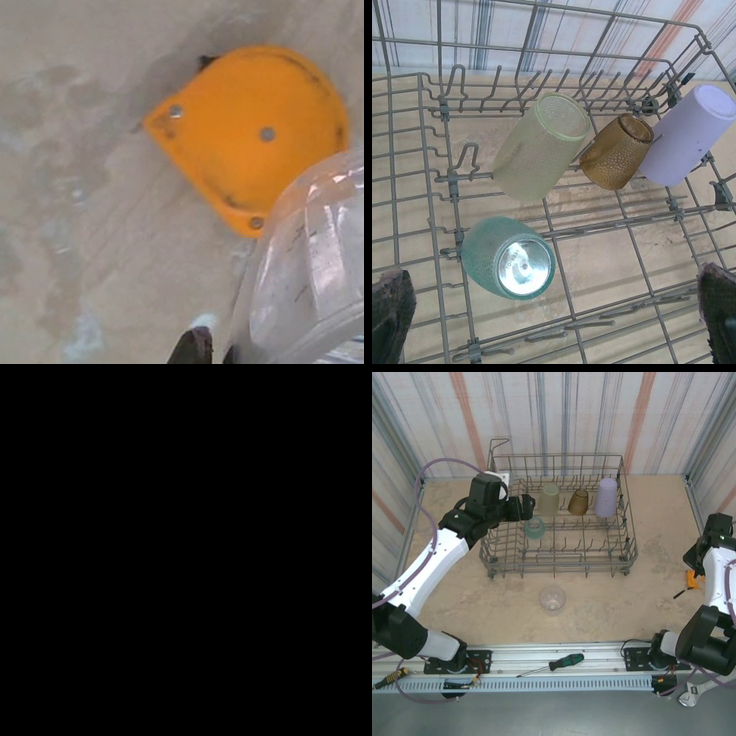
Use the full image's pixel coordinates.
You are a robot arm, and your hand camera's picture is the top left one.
Between the surface at 298,360 and the surface at 289,39, which is further from where the shot was taken?
=> The surface at 289,39.
How far is the surface at 96,56 from the surface at 298,360, in cm?
=> About 17.9 cm.
At what distance from the camera does the surface at 256,36 appear, in cm?
=> About 21.3 cm.
Distance of the surface at 96,56 from the lens, in cm?
=> About 21.7 cm.
